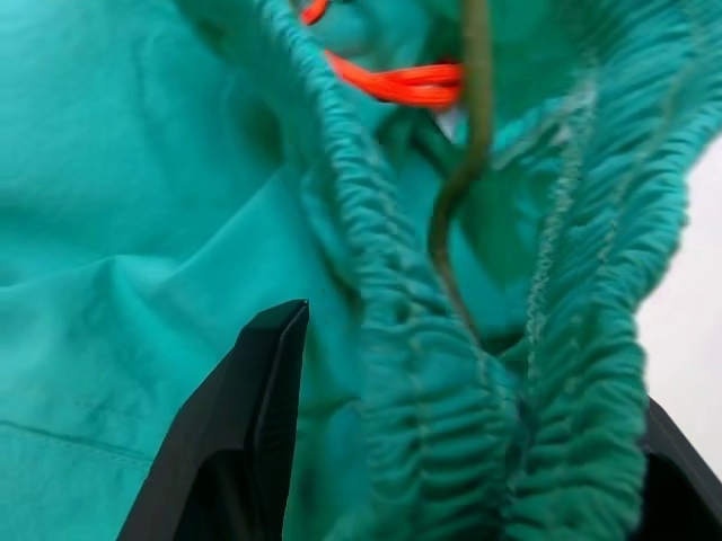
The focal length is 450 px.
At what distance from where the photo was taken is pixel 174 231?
118 mm

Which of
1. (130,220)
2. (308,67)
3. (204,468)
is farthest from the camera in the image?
(130,220)

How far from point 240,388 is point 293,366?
0.01m

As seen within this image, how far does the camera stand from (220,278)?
0.356 ft

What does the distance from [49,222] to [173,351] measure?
0.05 meters

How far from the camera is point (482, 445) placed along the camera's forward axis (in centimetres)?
6.3

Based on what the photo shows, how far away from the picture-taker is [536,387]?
2.60 inches

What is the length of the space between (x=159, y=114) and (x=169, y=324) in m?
0.06

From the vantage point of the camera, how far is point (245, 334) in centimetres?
7.9

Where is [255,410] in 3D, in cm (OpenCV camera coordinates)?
(-1.5, 2.1, 6.5)

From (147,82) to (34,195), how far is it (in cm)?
4.5

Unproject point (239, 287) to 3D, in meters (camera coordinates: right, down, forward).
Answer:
(-0.028, 0.004, 0.108)

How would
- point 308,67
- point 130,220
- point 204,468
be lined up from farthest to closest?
point 130,220, point 308,67, point 204,468

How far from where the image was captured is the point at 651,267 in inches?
2.46

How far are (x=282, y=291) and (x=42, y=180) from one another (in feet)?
0.25

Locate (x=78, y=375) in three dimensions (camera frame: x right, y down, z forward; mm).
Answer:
(-64, 24, 101)

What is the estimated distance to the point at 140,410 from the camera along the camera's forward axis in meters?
0.10

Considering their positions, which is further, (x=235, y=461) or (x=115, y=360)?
(x=115, y=360)

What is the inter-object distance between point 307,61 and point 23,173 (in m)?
0.09

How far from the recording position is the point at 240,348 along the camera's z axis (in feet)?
0.25

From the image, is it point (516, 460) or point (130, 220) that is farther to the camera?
point (130, 220)

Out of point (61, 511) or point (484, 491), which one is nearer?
point (484, 491)

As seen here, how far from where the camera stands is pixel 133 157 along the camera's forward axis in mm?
125
